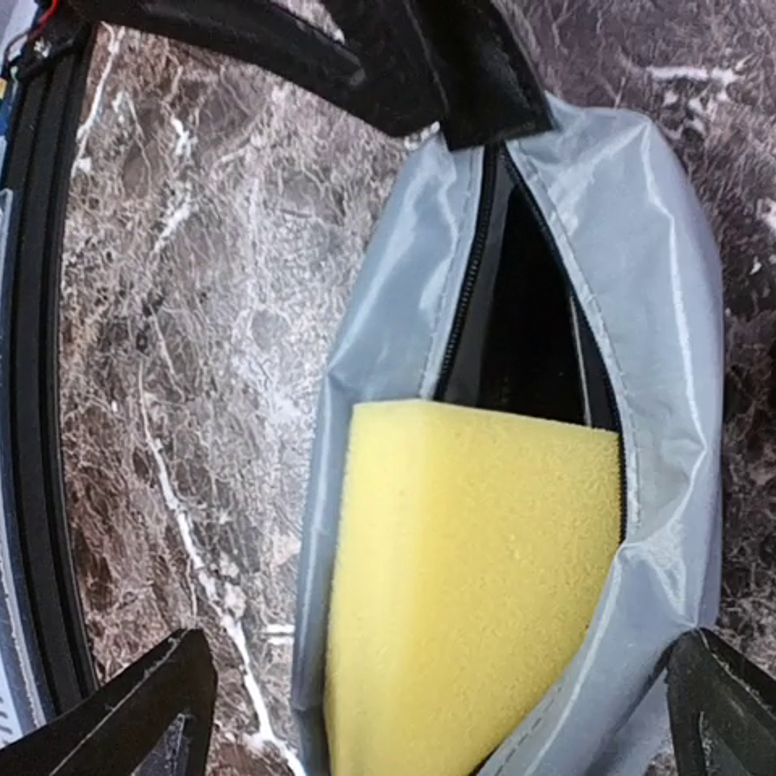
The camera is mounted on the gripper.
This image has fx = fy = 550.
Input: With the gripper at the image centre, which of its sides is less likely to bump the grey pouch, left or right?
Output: Left
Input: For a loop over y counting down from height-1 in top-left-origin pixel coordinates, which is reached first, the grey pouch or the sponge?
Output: The sponge
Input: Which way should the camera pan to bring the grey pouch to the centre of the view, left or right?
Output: Right
